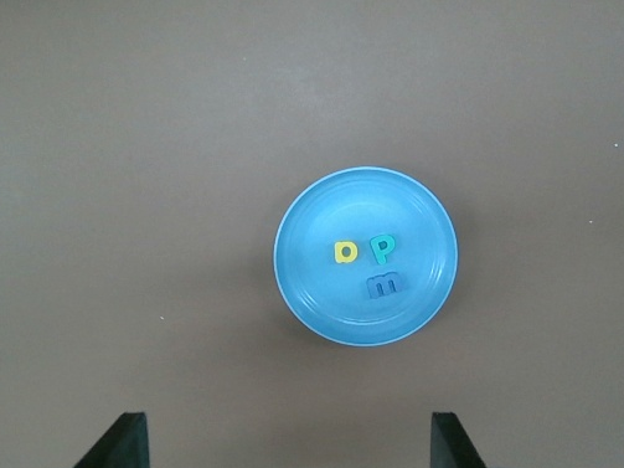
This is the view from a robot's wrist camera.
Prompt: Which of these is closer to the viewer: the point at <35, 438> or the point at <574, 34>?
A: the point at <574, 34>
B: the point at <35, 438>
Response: A

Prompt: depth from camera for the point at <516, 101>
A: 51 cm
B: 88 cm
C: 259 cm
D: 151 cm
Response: A

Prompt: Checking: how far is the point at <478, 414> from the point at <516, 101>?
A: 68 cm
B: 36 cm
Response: B

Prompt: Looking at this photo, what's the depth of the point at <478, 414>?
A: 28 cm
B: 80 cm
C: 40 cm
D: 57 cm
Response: D

